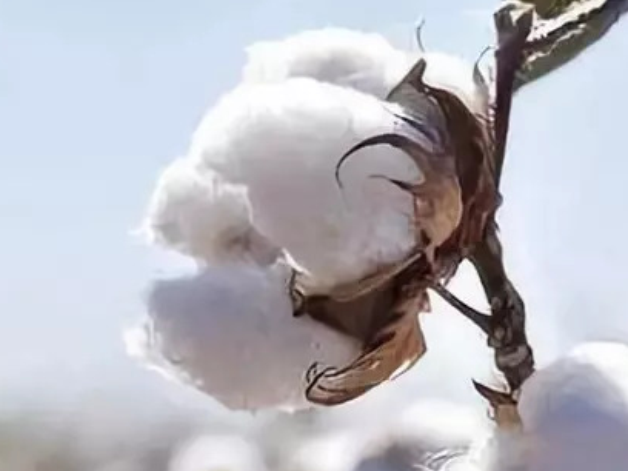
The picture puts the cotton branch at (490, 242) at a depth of 586 millimetres.
